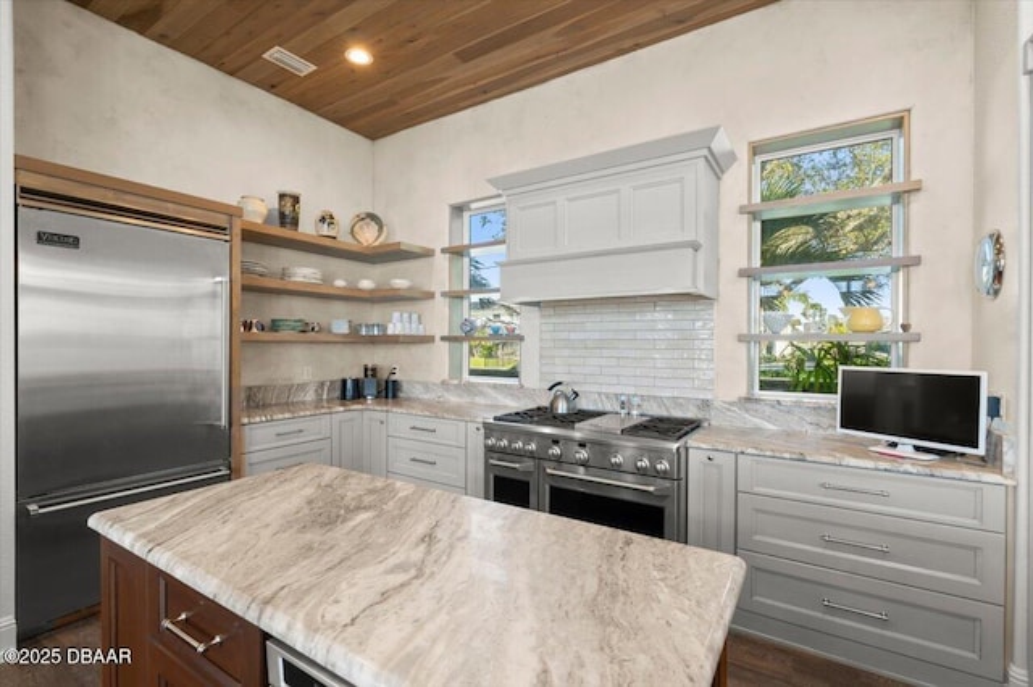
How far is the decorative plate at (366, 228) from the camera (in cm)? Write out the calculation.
Edge pixels: (349, 228), (386, 228)
Real span ≈ 32.3 cm
Span in pixels = 386 - 349 = 37 px
Focal length ≈ 500 px
Distance = focal length * real span / span in pixels = 500 * 32.3 / 37 = 436.5 cm
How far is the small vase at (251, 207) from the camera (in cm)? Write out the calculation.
Edge pixels: (238, 205), (268, 205)
Real span ≈ 21.2 cm
Span in pixels = 268 - 238 = 30 px
Distance = focal length * real span / span in pixels = 500 * 21.2 / 30 = 353.3 cm
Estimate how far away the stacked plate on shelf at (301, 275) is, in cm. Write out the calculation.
Edge pixels: (283, 272), (323, 276)
Real span ≈ 30.4 cm
Span in pixels = sqrt((323 - 283)^2 + (276 - 272)^2) = 40 px
Distance = focal length * real span / span in pixels = 500 * 30.4 / 40 = 380.0 cm
